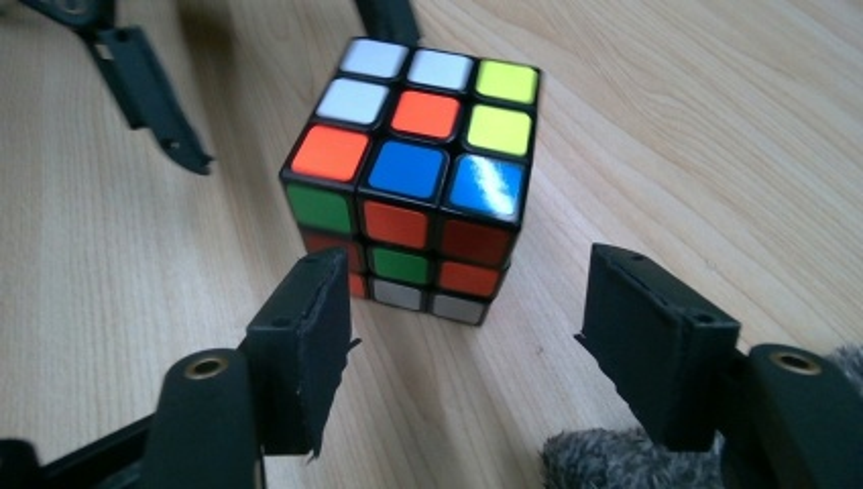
Input: Is the cube at column 408, row 166 narrow enough for fingers limited to a 2.4 cm opening?
Output: No.
Input: The grey fuzzy cloth at column 595, row 459 stays where it is. Does the cube at column 408, row 166 need to be moved left or right to reach it?
Output: Right.
Input: To drag the grey fuzzy cloth at column 595, row 459 across to the cube at column 408, row 166, does it go up or down in the image?
Output: Up.
